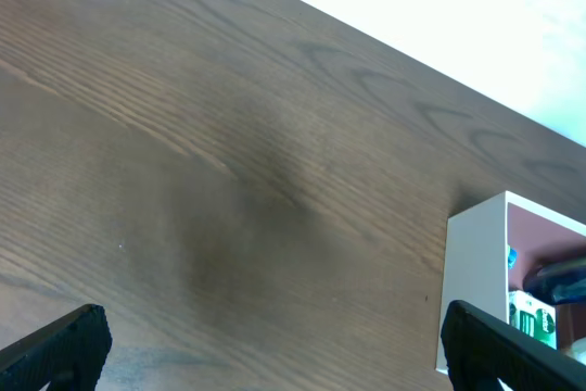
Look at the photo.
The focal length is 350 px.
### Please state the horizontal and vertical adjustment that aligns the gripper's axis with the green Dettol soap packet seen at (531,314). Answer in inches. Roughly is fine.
12 in right, then 9 in down

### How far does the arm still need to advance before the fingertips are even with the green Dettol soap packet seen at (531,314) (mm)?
228 mm

